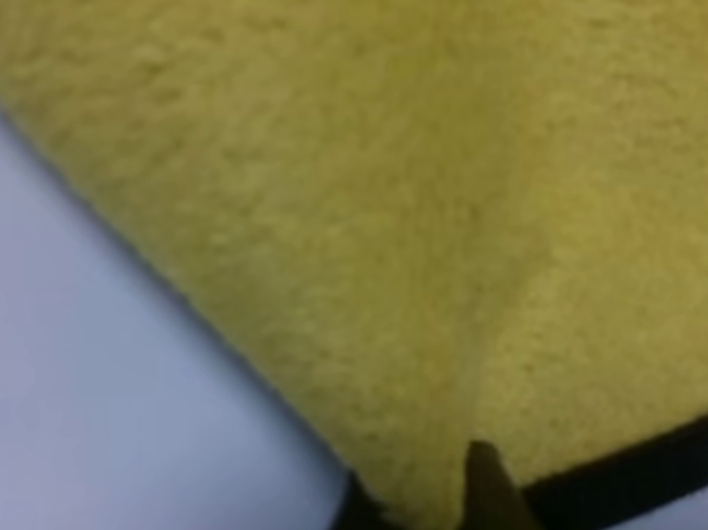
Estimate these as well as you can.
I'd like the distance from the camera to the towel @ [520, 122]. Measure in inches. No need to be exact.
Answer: The camera is 4 in from the towel @ [520, 122].
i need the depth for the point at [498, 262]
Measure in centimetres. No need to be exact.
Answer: 12 cm from the camera.
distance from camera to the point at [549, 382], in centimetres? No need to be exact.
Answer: 12 cm or so.
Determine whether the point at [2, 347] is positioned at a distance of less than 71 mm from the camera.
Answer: No.
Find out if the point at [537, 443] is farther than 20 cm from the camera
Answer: No.
